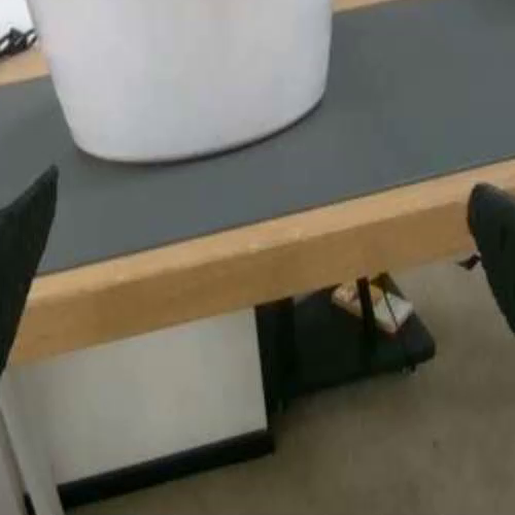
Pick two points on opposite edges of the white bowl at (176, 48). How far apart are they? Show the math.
Real span ~ 18.2 cm
Opposite edges: (52, 74), (331, 16)
Span in the image = sqrt((331 - 52)**2 + (74 - 16)**2) = 285 px
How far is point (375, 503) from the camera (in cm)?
103.3
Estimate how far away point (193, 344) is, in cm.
105.9
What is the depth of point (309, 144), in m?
0.31
